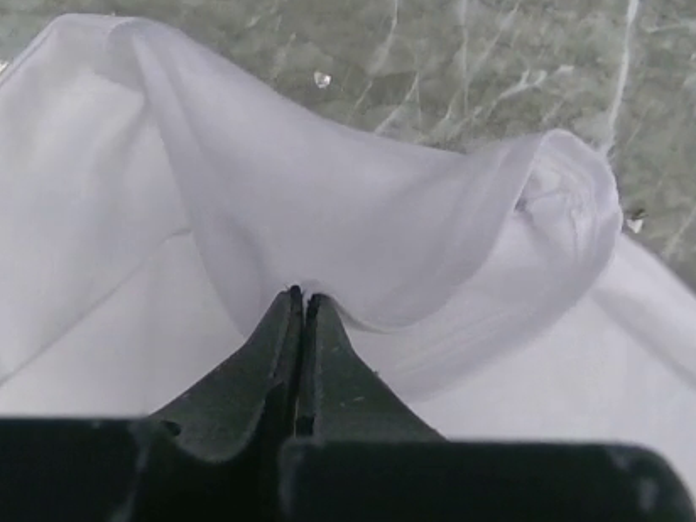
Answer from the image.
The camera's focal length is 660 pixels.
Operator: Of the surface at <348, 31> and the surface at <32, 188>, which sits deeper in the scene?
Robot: the surface at <348, 31>
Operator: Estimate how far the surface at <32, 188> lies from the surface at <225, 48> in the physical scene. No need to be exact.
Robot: around 88 millimeters
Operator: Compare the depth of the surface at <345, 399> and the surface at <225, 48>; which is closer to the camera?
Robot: the surface at <345, 399>
